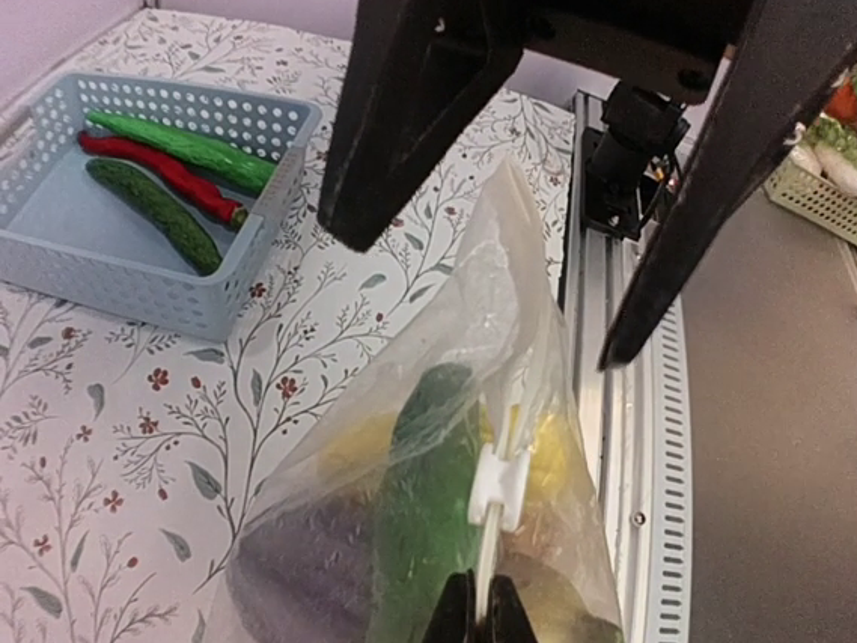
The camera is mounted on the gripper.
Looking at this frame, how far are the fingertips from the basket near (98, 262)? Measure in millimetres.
Approx. 309 millimetres
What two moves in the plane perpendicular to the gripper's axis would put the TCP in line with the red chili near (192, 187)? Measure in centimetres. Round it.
Left by 25 centimetres / up by 4 centimetres
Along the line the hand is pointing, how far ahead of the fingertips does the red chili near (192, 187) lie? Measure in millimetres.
Approx. 343 millimetres
